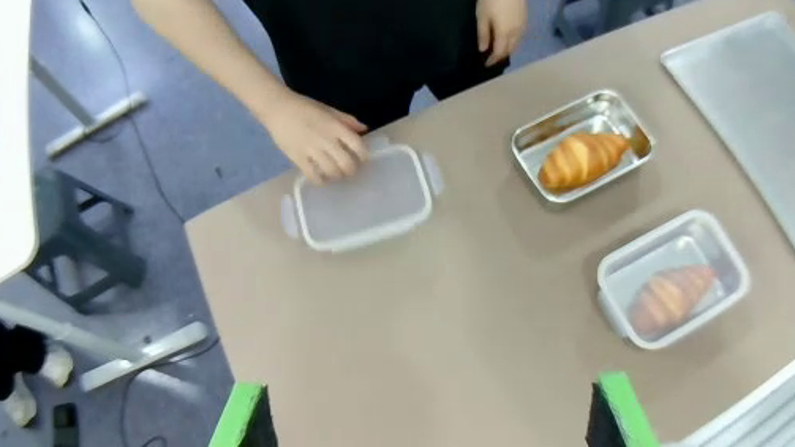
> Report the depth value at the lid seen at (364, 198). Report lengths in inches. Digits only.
31.0
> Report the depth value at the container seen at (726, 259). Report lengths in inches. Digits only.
27.5
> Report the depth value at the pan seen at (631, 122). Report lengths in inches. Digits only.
31.1
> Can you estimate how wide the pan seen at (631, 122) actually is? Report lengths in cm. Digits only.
12.7
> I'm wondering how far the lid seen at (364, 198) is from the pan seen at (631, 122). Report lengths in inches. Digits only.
15.7
